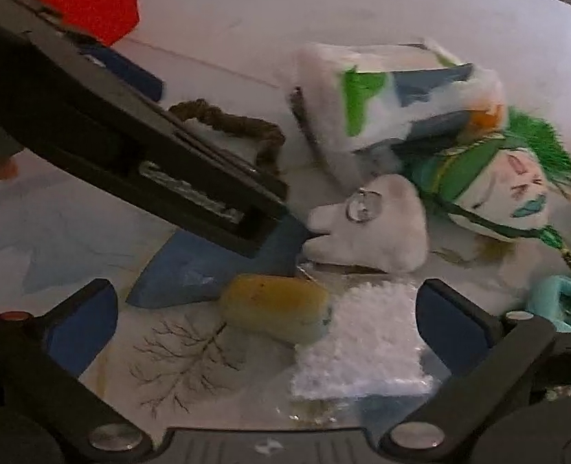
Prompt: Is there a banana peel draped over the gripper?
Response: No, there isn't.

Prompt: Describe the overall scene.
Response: Dark gripper parts frame a pale surface scattered with assorted small objects. Several whitish items, some with green markings, are gathered toward the right, and a yellowish piece lies near the middle. A brown, twisted strand and a faint branching pattern can also be seen.

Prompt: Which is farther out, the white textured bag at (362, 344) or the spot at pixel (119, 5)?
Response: The spot at pixel (119, 5).

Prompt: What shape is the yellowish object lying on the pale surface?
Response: It is a short, rounded oblong.

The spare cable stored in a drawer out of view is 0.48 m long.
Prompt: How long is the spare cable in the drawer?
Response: 0.48 m

